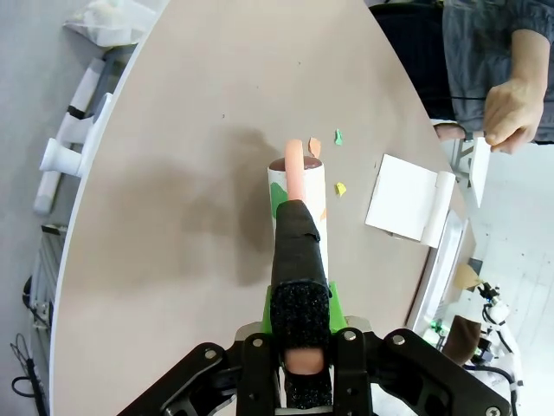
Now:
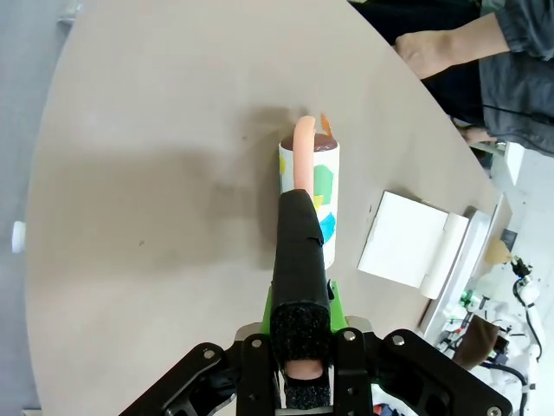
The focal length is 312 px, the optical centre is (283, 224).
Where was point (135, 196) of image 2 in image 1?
[227, 74]
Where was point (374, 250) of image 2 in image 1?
[379, 205]
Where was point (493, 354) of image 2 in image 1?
[479, 352]
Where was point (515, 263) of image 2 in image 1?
[482, 287]
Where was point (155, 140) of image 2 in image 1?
[247, 39]
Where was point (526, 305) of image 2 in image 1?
[497, 323]
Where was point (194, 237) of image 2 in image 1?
[259, 129]
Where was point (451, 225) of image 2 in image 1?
[442, 183]
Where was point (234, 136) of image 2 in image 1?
[294, 59]
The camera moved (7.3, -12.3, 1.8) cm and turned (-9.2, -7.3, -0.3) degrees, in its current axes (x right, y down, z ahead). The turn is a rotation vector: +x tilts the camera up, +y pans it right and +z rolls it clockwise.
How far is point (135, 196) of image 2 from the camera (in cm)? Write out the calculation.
In image 1: (227, 74)
Lens distortion: too large to triangulate
Depth by eye ≈ 17.2 cm
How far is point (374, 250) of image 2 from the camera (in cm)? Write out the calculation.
In image 1: (379, 205)
Lens distortion: small
With the camera's turn undone = (379, 205) rotated by (9.2, 7.3, 0.3) degrees = (428, 152)
Parallax in y = 152 - 250 = -98 px
Pixels from centre = 152 - 224 = -72 px
Depth = (focal length · move down - pixels from centre · move ahead) / parallax = (312 · (-12.3) - (-72) · 1.8) / (-98) = (-3837.6 - (-129.6)) / (-98) = -3708 / (-98) = 37.8 cm
